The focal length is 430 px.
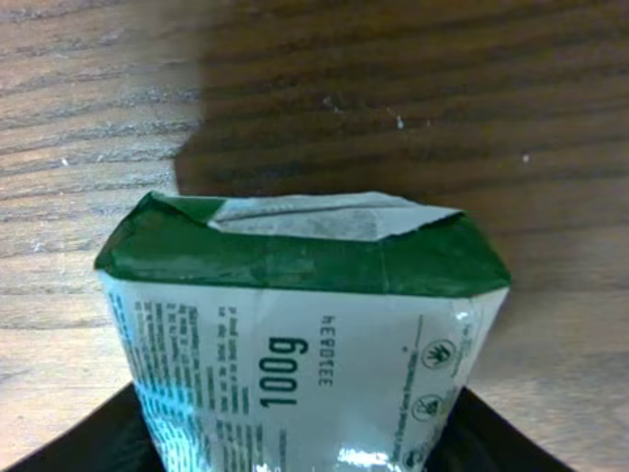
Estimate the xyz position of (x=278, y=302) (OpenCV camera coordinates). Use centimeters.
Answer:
(-0.5, 0.9, 5.5)

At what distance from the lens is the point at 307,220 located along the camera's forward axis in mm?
64

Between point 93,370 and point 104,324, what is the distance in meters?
0.016

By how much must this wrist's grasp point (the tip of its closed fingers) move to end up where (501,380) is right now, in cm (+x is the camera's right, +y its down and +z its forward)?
(4.6, -0.2, 0.1)

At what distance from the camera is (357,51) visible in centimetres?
6.6

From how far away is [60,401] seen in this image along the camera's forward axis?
10.9cm

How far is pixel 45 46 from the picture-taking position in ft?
0.221

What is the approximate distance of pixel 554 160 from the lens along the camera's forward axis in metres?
0.072

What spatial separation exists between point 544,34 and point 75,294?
0.330ft

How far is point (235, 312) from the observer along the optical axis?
0.182ft

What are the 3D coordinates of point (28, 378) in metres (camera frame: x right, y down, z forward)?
(-0.073, 0.036, 0.105)

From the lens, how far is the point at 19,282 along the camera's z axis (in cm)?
9.1

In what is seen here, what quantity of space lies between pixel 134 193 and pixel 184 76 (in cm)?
2.4

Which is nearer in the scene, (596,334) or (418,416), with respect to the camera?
(418,416)

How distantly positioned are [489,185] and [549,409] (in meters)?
0.060

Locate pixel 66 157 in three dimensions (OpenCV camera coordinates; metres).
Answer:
(-0.046, -0.014, 0.076)

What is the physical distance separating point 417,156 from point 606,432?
8.4 cm

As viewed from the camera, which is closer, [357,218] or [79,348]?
[357,218]

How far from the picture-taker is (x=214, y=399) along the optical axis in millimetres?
62

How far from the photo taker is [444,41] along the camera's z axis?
0.064 m

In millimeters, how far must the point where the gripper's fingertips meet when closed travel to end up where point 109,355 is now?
46

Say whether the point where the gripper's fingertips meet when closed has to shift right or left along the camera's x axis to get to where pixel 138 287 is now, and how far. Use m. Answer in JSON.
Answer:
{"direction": "left", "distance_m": 0.019}

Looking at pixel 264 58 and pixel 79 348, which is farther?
pixel 79 348

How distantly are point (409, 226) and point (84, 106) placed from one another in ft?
0.192
